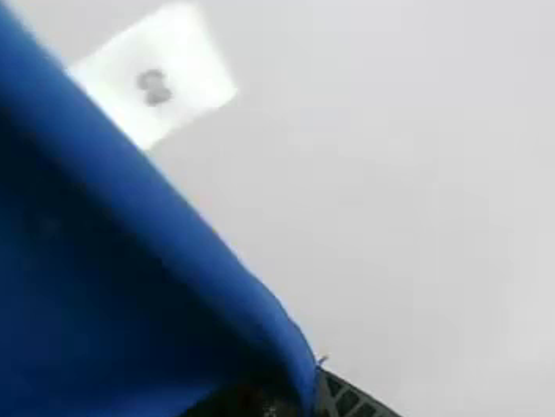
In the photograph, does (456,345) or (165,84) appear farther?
(456,345)

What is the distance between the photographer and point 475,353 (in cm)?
58.9

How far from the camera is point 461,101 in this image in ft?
1.662

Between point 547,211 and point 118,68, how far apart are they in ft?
1.107

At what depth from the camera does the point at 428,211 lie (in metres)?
0.550

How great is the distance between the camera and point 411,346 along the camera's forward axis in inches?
23.20

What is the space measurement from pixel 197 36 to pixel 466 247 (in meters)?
0.260

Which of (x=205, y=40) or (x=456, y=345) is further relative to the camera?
(x=456, y=345)

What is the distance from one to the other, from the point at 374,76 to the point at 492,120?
0.094 metres

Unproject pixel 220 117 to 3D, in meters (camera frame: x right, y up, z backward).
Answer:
(-0.040, 0.065, -0.525)

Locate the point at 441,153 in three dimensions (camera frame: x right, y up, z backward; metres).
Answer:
(0.123, 0.042, -0.528)

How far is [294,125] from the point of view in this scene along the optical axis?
52.3 cm

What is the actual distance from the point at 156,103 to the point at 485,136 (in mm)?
240

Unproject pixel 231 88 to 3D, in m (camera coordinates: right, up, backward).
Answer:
(-0.031, 0.084, -0.514)

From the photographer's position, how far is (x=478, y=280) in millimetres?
571

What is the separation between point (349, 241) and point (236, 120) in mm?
131

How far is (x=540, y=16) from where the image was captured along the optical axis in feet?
1.568

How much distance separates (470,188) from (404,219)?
0.057 m

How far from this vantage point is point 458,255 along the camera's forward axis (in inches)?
22.23

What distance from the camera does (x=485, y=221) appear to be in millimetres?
550
